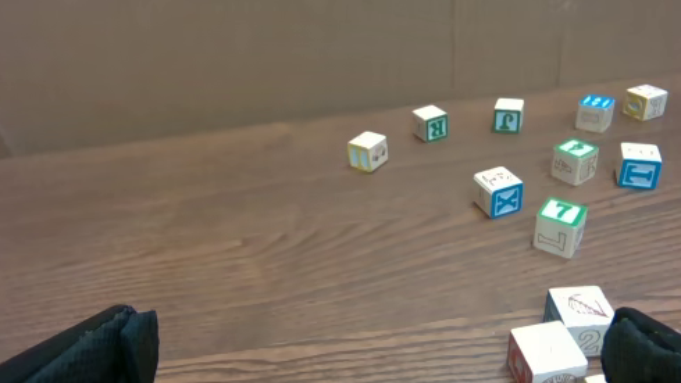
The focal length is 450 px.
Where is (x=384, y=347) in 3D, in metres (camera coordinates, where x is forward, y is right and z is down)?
(0.291, 0.028, 0.100)

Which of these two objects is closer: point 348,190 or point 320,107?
point 348,190

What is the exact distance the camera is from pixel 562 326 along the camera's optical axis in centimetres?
24.9

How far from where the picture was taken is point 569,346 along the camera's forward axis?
23.8cm

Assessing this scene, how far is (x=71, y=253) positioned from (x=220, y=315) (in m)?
0.187

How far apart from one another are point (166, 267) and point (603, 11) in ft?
1.950

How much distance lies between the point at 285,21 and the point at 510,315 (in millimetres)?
440

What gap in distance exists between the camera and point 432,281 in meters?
0.334

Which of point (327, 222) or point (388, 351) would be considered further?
point (327, 222)

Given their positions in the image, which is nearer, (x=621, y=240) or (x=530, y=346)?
(x=530, y=346)

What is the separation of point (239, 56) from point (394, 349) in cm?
44.3

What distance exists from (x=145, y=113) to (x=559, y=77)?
578 mm

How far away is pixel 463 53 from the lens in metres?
0.584

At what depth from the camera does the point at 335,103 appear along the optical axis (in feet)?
2.050

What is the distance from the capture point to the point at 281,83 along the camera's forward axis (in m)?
0.611

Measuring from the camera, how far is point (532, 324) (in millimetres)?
289

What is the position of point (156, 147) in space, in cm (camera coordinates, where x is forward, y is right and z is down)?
(60.5, -24.2, -5.8)

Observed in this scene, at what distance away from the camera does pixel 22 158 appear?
0.631 m

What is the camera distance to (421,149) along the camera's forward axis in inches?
19.92

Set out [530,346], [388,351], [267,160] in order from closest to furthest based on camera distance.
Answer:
[530,346], [388,351], [267,160]

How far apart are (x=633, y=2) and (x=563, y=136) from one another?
23.2 cm

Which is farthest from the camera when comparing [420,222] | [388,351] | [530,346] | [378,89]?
[378,89]

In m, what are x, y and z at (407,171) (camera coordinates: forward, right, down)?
(0.469, 0.071, -0.021)
